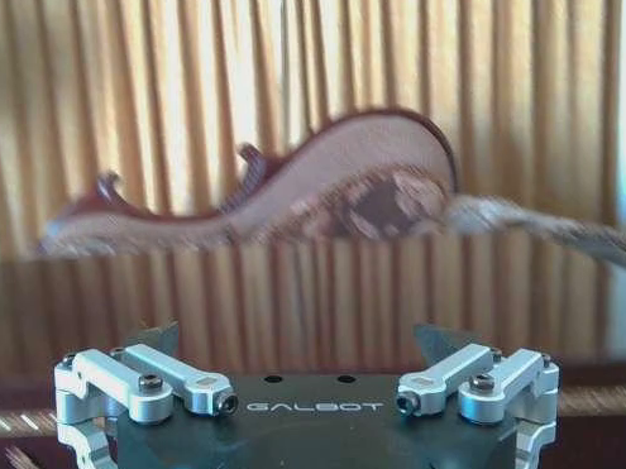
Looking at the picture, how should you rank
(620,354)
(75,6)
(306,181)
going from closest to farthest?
1. (620,354)
2. (306,181)
3. (75,6)

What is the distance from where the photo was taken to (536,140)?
2515 millimetres

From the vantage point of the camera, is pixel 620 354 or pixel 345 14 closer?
pixel 620 354

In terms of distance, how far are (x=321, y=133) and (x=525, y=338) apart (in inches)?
63.42

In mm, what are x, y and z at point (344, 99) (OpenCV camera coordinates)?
(155, -677, 2466)

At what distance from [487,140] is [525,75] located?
1.176ft

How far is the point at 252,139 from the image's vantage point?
2.397 meters

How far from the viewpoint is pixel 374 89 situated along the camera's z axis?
246.0cm

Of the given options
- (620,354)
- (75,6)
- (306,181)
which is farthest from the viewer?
(75,6)

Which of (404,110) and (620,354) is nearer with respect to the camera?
(620,354)

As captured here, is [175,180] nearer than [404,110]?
No

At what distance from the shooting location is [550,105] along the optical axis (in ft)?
8.241

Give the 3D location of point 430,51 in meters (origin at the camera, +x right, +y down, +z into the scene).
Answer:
(0.573, -0.900, 2.438)

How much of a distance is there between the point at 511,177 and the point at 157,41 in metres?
1.879

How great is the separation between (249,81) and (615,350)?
2.215 meters

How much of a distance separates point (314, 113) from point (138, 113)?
34.46 inches

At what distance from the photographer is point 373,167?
1.725 meters

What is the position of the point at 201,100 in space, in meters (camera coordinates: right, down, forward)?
(-0.549, -0.662, 2.384)

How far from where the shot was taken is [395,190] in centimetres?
168.6

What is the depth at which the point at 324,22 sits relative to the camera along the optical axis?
2.378 m

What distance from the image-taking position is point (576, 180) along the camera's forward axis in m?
2.567

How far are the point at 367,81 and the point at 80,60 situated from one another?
4.675 feet

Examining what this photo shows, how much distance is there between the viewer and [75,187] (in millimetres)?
2442
